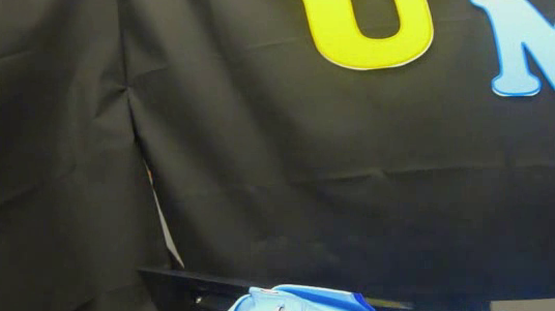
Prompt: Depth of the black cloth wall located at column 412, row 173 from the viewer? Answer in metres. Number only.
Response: 0.75

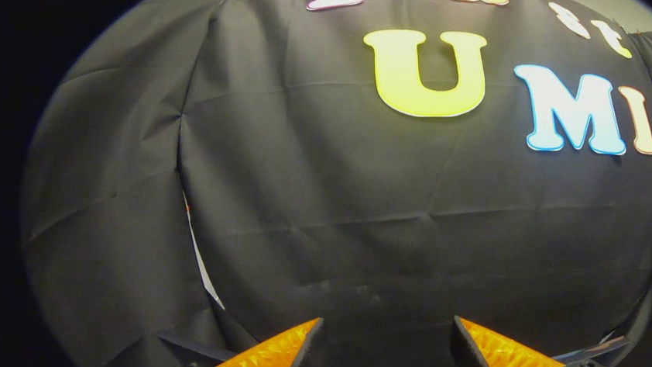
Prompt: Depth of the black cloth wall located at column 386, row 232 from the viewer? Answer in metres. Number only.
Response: 0.59

